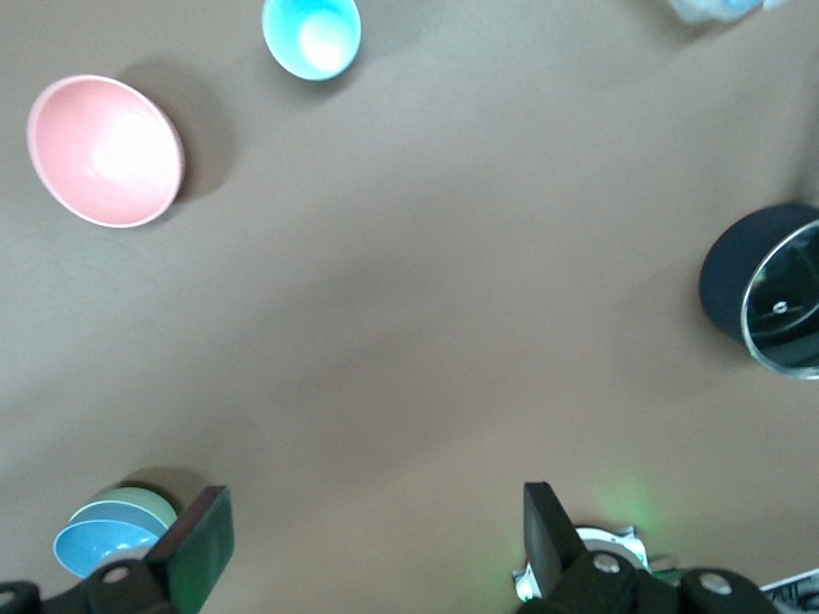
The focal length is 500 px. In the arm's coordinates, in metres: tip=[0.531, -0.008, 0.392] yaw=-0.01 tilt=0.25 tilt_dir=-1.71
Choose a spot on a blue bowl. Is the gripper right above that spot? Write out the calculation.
Blue bowl: at (311, 35)
Going straight down, the gripper lands at: (410, 235)
Offset right in the image ≈ -0.090 m
Offset up in the image ≈ 0.193 m
Image right, in the arm's axes = (cos(yaw), sin(yaw)) = (cos(-0.01), sin(-0.01)) = (1.000, -0.010)
Image up, in the arm's axes = (-sin(yaw), cos(yaw)) = (0.010, 1.000)
Move = offset right × image right + offset up × image up = -0.090 × (1.000, -0.010) + 0.193 × (0.010, 1.000) = (-0.088, 0.194) m
Goal = tip + move = (0.531, -0.008) + (-0.088, 0.194) = (0.443, 0.186) m
Length of the move = √((-0.088)² + 0.194²) = 0.213 m
Lined up (within 0.02 m)? 0.213 ≥ 0.02, so no
